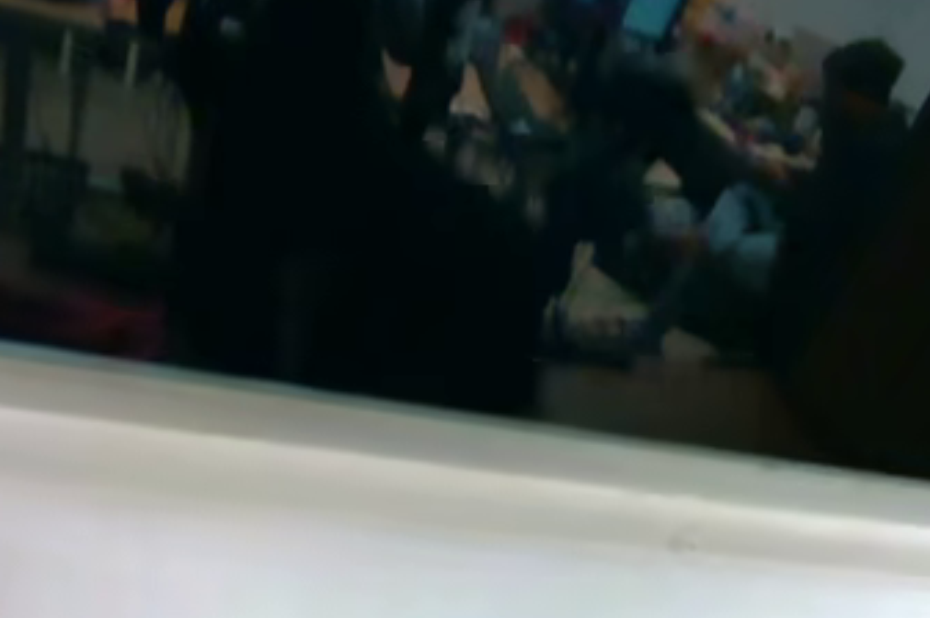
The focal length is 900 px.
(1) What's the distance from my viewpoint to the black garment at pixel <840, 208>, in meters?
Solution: 0.424
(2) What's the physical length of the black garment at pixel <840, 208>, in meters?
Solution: 0.131
